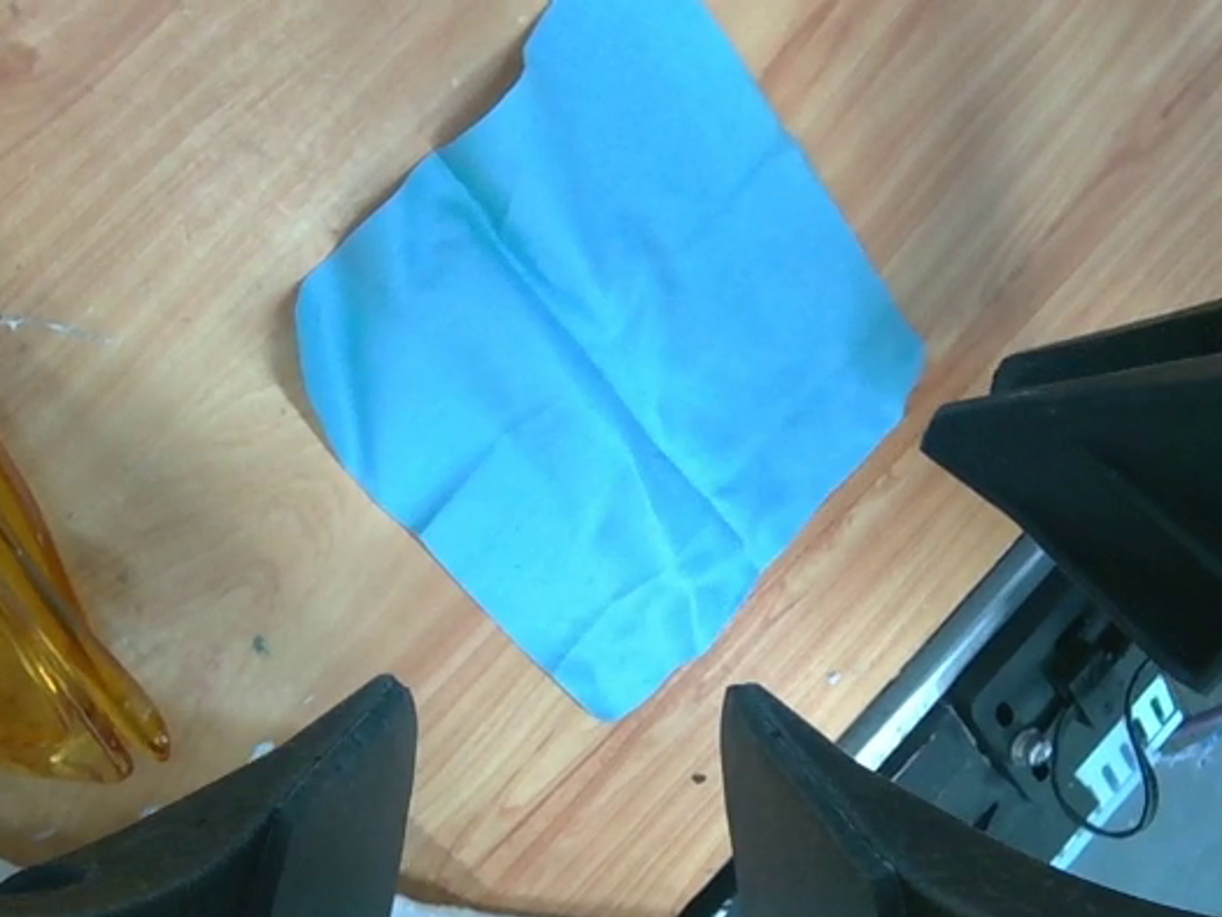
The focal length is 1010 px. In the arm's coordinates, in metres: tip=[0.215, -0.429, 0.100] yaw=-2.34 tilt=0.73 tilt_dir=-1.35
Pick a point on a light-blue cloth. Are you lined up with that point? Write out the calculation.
Light-blue cloth: at (608, 343)
Where the gripper would land if lowered vertically: (395, 550)
Gap right in the picture ≈ 0.051 m
Gap up in the picture ≈ 0.045 m
Picture right, in the arm's axes = (cos(yaw), sin(yaw)) = (cos(-2.34), sin(-2.34)) = (-0.696, -0.718)
Picture up, in the arm's axes = (-sin(yaw), cos(yaw)) = (0.718, -0.696)
Move = gap right × picture right + gap up × picture up = 0.051 × (-0.696, -0.718) + 0.045 × (0.718, -0.696) = (-0.003, -0.068) m
New position = tip + move = (0.215, -0.429) + (-0.003, -0.068) = (0.212, -0.497) m
Length of the move = √((-0.003)² + (-0.068)²) = 0.068 m
Lined up (within 0.02 m)? 0.068 ≥ 0.02, so no
